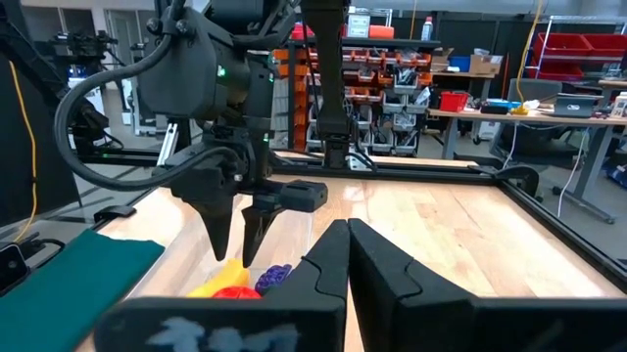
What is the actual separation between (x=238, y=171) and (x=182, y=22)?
0.397ft

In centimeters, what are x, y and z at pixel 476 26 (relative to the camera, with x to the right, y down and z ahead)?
(175.8, -165.2, 344.7)

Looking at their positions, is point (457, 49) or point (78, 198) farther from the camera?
point (457, 49)

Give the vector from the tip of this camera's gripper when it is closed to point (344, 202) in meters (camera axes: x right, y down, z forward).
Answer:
(0.044, 0.028, 0.489)

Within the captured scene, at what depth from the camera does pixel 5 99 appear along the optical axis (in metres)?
1.86

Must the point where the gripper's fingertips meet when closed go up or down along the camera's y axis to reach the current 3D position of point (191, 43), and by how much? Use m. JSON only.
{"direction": "up", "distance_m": 0.111}

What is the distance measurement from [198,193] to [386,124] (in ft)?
7.10

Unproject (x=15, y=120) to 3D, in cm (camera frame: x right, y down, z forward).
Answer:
(-182.0, -34.7, 191.4)

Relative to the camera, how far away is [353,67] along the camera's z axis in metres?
2.21

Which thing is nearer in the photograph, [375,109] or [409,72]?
[409,72]

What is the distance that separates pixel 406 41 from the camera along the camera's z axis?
6.805 ft

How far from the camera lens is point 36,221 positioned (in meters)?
2.04

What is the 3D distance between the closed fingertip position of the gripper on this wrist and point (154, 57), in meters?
0.19

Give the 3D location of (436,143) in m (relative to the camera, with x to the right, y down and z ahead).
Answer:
(1.351, -0.388, 3.550)

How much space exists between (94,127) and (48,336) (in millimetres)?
570

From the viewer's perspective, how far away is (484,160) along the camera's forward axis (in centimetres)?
272.5

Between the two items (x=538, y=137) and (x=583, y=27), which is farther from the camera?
(x=583, y=27)

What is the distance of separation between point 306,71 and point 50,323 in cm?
251.8

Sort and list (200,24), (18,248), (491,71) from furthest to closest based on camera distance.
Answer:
(491,71)
(18,248)
(200,24)

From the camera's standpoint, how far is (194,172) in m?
0.25

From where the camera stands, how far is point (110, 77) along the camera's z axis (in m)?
0.20

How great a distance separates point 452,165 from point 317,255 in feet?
2.55

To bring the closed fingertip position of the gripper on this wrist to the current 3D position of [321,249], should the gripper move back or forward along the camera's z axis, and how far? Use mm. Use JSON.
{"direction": "back", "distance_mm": 30}

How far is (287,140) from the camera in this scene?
112.06 inches

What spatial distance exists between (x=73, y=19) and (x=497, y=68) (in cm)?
531.8

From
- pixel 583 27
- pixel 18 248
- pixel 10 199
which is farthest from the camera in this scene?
pixel 583 27

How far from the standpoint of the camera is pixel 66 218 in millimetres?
2098
